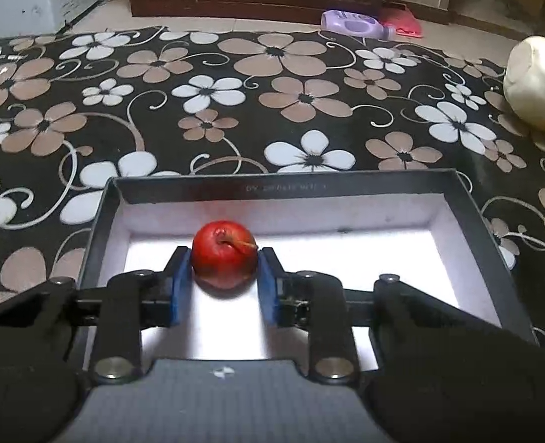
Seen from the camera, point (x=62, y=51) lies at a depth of 0.32 m.
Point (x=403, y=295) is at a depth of 0.10 m.
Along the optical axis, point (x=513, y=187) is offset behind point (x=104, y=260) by 0.09 m.
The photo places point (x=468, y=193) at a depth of 0.17 m.
